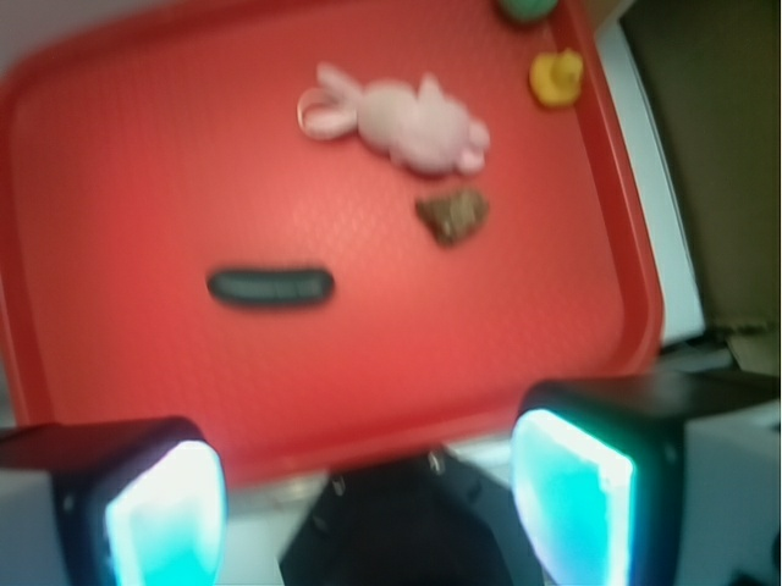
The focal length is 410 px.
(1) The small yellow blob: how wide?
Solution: I'd put it at 3.1cm.
